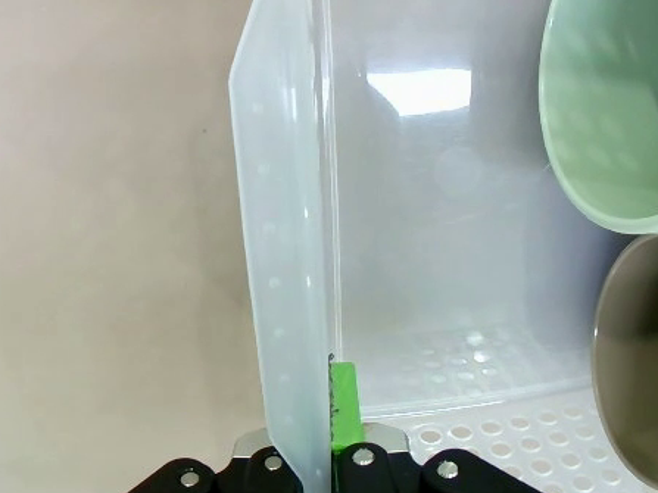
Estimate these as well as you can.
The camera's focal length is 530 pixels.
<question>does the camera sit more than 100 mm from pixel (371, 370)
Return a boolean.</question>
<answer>true</answer>
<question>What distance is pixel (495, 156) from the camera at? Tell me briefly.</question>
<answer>Approximately 170 mm.</answer>
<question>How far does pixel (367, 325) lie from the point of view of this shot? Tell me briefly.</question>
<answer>It's 197 mm away.</answer>
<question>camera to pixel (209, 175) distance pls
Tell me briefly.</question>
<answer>I'd estimate 171 mm.</answer>
